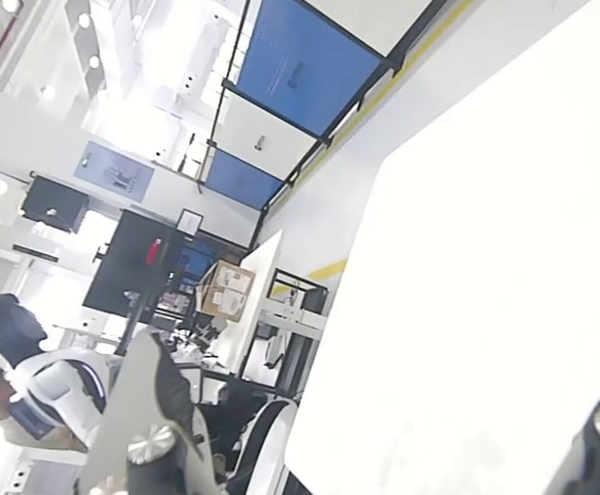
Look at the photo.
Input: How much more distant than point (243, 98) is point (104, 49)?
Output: Around 274 cm, I think.
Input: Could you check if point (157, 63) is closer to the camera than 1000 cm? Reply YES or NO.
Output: YES.
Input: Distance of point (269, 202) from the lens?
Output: Depth: 585 cm.
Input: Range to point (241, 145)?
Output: Roughly 495 cm.
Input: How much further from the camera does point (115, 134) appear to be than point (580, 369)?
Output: by 660 cm
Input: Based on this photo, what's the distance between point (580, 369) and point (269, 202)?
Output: It comes to 565 cm.
